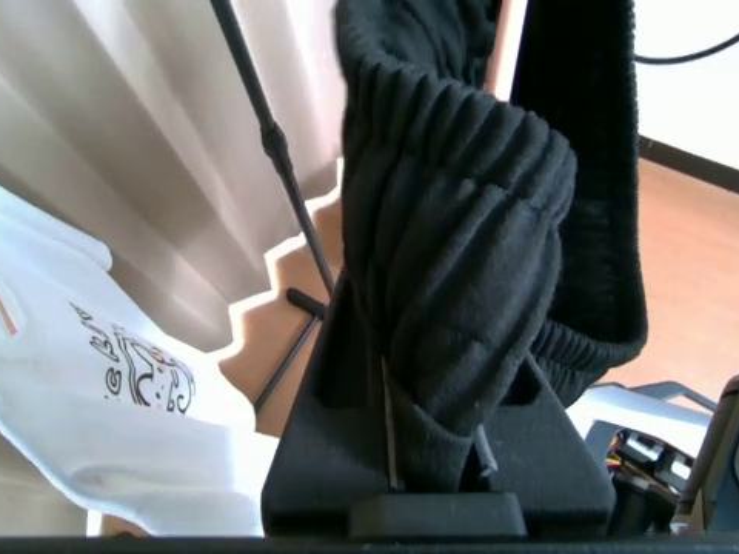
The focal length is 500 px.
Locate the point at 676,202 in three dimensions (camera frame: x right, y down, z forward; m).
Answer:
(0.972, -0.237, 1.585)

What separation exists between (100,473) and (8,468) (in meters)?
0.752

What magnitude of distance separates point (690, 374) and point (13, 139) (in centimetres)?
156.0

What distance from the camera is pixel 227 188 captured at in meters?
1.144

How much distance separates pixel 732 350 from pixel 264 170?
1.328 m

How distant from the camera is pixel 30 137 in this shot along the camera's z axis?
2.277ft

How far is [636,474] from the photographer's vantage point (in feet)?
3.498

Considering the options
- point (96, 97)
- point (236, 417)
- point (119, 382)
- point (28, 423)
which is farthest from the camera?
point (236, 417)

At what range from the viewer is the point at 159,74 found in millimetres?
830

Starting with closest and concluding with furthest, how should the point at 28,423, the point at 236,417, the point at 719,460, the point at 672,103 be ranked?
the point at 28,423, the point at 719,460, the point at 236,417, the point at 672,103

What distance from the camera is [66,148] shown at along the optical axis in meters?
0.755

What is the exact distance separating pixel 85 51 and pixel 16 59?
0.095 meters

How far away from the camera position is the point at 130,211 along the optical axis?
36.65 inches

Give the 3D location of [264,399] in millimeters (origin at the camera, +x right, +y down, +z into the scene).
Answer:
(-292, 337, 1389)

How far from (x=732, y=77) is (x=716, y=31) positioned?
13.9cm

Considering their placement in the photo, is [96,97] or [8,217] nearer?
[8,217]

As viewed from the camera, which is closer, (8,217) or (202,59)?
(8,217)

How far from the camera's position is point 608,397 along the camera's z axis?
105.7cm

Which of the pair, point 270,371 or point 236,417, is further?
point 270,371

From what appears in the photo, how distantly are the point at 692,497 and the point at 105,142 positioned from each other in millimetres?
919

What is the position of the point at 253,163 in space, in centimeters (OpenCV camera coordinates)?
(-27.4, -26.8, 118.1)

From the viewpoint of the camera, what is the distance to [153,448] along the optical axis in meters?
0.477

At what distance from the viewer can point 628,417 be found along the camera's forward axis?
103.0 centimetres
